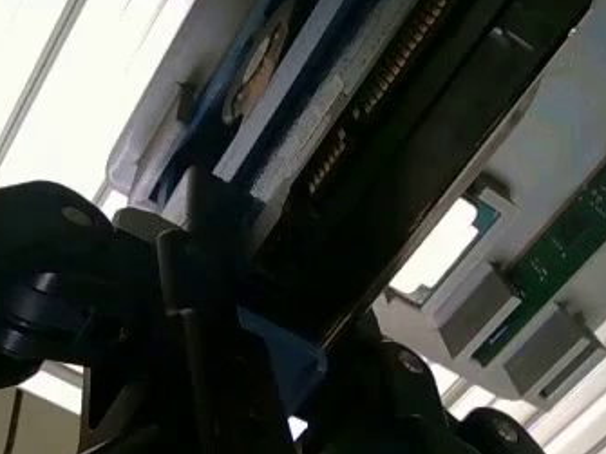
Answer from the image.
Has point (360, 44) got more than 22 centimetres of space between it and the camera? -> no
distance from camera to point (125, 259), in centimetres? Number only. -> 10.7
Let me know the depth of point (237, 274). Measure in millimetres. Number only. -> 114
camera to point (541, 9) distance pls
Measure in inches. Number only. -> 3.8
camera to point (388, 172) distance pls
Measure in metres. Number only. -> 0.106
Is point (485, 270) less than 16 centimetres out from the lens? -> no
